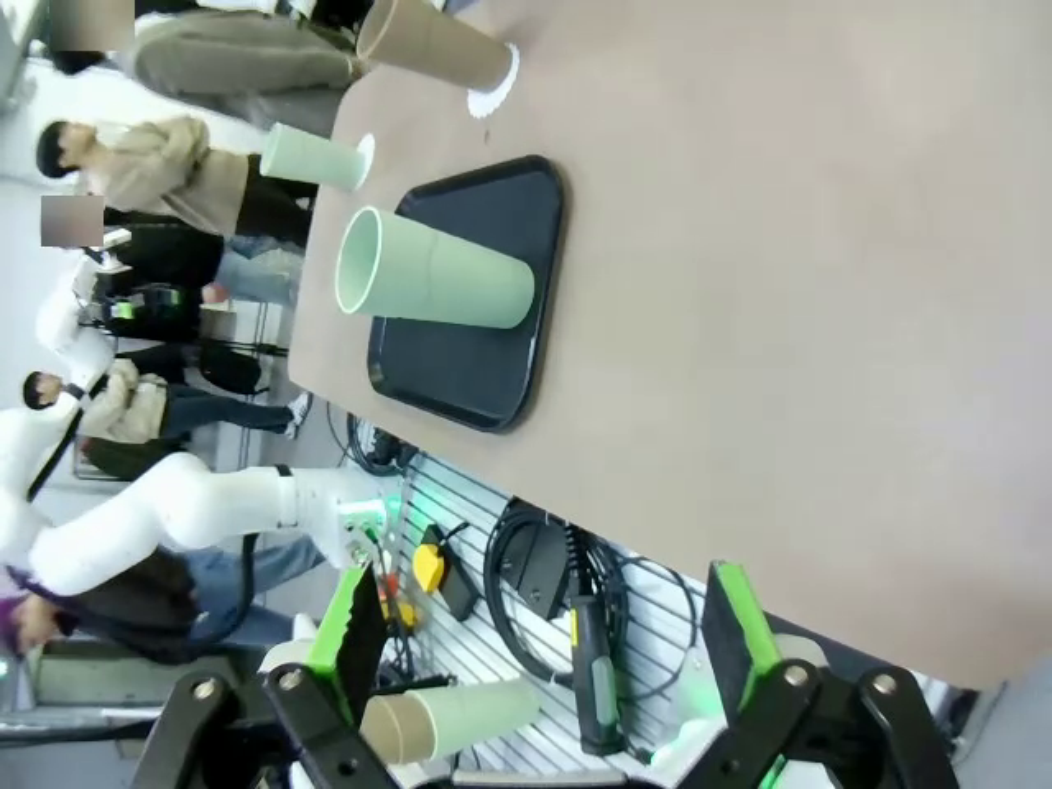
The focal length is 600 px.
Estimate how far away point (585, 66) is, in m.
0.497
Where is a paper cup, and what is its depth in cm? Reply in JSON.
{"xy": [400, 270], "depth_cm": 43.2}
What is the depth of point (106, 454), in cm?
337.4
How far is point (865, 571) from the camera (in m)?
0.289
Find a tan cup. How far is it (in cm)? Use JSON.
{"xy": [406, 33], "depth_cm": 50.4}
